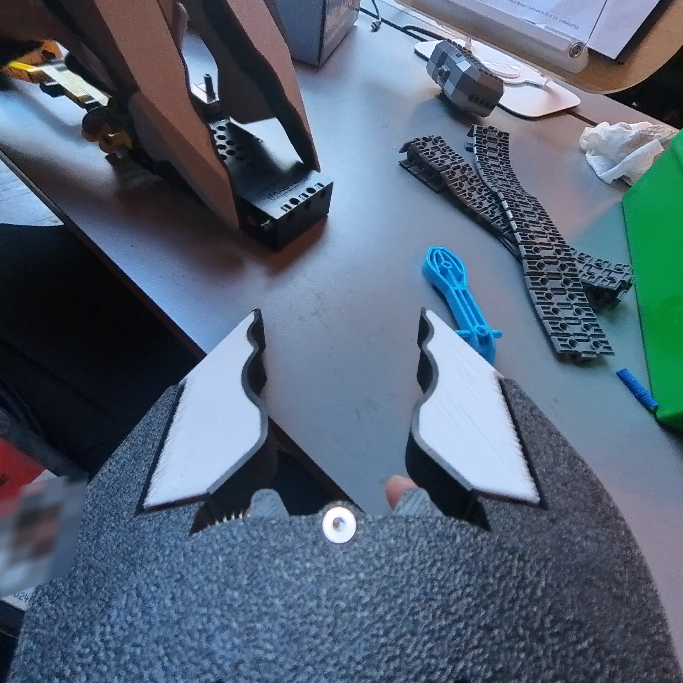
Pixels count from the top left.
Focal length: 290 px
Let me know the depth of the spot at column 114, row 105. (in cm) 16.0 cm.
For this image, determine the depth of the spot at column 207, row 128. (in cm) 13.7 cm.
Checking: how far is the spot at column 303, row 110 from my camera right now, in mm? 173 mm.
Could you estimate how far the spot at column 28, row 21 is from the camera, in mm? 134 mm.
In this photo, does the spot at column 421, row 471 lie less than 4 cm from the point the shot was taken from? Nope.
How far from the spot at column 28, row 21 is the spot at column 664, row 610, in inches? 14.7 in.
